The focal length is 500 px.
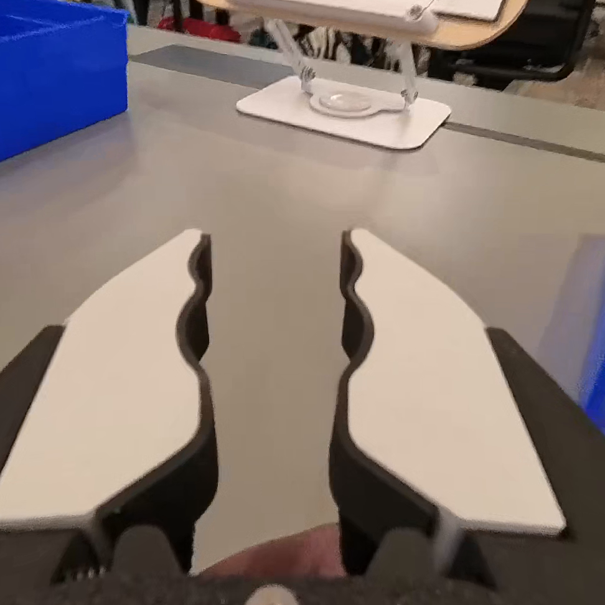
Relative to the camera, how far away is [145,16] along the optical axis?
2431mm

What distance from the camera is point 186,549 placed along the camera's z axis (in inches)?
7.73

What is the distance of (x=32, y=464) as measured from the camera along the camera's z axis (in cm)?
6.8

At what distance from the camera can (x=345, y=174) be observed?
460mm

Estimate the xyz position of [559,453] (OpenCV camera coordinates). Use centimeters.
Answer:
(3.6, 2.1, 7.4)

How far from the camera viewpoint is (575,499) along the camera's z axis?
68mm

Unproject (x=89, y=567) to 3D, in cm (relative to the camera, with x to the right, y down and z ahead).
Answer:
(-2.8, 3.4, 6.5)

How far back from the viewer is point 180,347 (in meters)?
0.088

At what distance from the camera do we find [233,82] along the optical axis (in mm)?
658

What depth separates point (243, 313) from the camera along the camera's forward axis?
30.6 cm

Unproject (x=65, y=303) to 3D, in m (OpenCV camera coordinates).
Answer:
(-0.148, -0.001, 0.302)

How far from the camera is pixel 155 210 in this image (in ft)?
1.289
